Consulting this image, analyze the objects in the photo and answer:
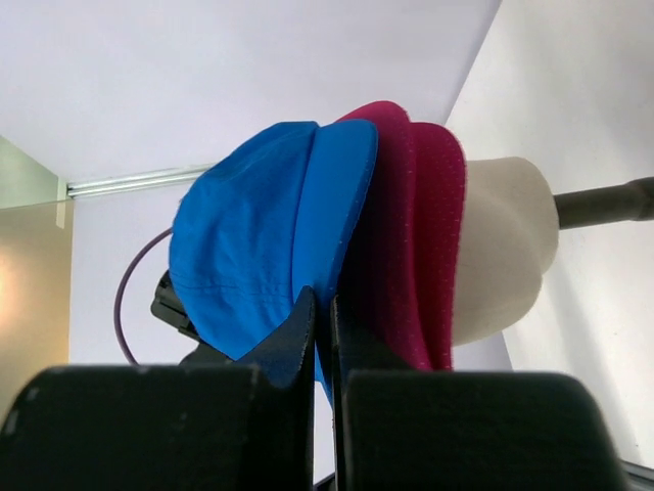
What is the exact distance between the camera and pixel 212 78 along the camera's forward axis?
0.703m

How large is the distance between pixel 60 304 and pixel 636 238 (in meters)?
1.070

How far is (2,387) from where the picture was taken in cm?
85.7

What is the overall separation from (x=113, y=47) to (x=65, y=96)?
151 mm

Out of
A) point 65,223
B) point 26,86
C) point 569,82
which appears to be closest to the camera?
point 569,82

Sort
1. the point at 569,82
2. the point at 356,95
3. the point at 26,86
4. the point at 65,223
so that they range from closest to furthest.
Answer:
the point at 569,82 → the point at 26,86 → the point at 356,95 → the point at 65,223

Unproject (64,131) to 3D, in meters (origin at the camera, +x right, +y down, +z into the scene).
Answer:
(-0.512, -0.223, 0.757)

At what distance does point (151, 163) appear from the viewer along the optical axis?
35.52 inches

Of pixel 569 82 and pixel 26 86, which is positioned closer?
pixel 569 82

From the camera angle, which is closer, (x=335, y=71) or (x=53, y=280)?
(x=335, y=71)

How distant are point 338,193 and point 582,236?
1.698ft

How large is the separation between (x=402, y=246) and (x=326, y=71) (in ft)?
2.205

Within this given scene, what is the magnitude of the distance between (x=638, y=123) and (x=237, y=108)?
2.126 feet

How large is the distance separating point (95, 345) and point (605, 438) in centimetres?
101.6

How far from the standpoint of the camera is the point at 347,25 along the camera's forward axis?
64.9 centimetres

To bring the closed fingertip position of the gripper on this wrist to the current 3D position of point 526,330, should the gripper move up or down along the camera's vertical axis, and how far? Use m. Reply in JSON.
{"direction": "down", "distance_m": 0.136}

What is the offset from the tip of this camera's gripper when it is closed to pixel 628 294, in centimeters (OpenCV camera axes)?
(36.0, 3.9, 32.8)

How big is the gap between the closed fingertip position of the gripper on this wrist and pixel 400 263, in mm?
29

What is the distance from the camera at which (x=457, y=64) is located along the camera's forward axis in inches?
30.78

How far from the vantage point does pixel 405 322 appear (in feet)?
0.481

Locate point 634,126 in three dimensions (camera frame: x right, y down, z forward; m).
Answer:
(0.332, -0.133, 0.433)

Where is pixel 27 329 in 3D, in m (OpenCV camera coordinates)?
(-0.681, 0.183, 0.882)

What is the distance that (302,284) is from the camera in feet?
0.504

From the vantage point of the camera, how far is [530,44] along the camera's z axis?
58.6cm

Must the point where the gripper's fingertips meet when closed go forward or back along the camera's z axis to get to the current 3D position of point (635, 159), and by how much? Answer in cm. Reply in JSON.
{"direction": "forward", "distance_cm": 28.9}

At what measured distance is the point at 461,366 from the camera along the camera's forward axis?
2.828 ft

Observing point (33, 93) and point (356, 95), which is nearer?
point (33, 93)
